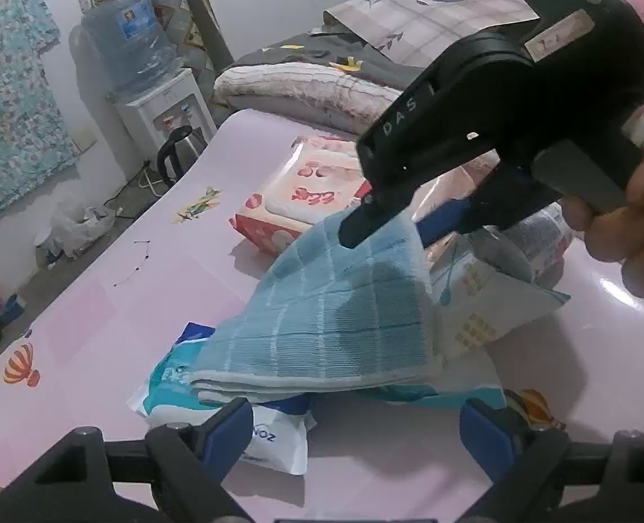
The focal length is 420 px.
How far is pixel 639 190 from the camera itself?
4.71 inches

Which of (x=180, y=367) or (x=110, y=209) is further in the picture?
(x=110, y=209)

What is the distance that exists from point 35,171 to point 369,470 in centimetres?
167.5

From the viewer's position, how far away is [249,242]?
402 millimetres

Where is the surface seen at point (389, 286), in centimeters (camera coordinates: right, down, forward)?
(3.6, 1.4, 22.8)

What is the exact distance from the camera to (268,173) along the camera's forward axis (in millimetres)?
458

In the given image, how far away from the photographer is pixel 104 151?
60.62 inches

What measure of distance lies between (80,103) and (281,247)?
60.52 inches

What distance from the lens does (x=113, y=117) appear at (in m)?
1.508

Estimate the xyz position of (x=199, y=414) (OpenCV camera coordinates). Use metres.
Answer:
(-0.073, 0.087, 0.228)

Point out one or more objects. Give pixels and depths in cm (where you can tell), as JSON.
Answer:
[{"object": "blue-and-white tissue pack", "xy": [284, 443], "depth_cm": 21.8}, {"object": "pink table", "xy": [127, 283], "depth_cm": 42.4}, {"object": "folded light-blue towel", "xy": [335, 317], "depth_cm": 23.0}, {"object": "water dispenser", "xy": [154, 97]}, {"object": "kettle", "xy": [177, 148], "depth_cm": 134.9}]

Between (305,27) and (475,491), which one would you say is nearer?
(475,491)

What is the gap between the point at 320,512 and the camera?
0.220m

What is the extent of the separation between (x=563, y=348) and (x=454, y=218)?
11.8cm

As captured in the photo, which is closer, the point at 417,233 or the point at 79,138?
the point at 417,233

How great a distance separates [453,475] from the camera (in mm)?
214

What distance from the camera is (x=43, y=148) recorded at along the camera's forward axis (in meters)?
1.340

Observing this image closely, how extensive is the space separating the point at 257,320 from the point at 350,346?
0.205 ft
